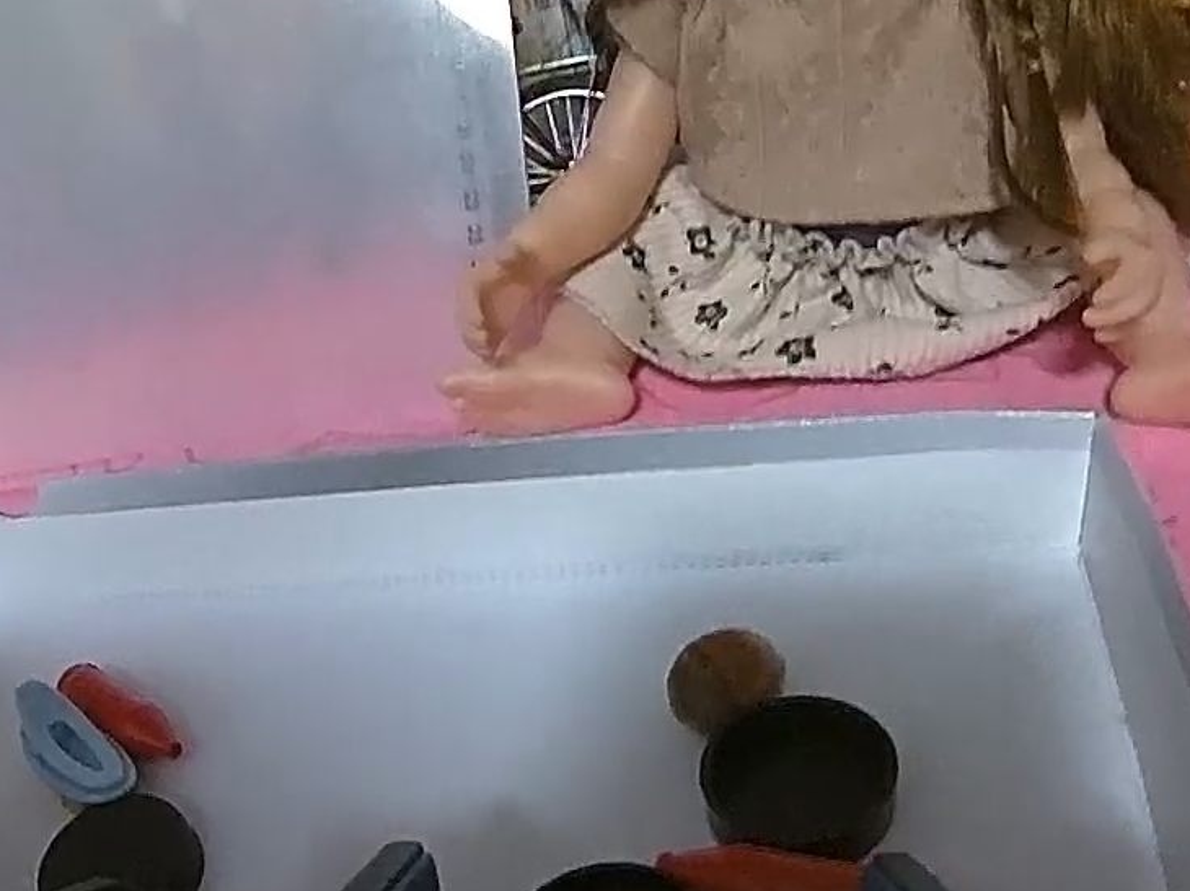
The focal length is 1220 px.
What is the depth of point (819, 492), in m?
0.254
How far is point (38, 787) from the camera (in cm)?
23.6
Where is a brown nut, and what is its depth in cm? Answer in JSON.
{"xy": [726, 675], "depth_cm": 22.1}
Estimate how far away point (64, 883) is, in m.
0.208
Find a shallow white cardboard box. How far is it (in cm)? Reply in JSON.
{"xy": [1166, 585], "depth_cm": 19.9}
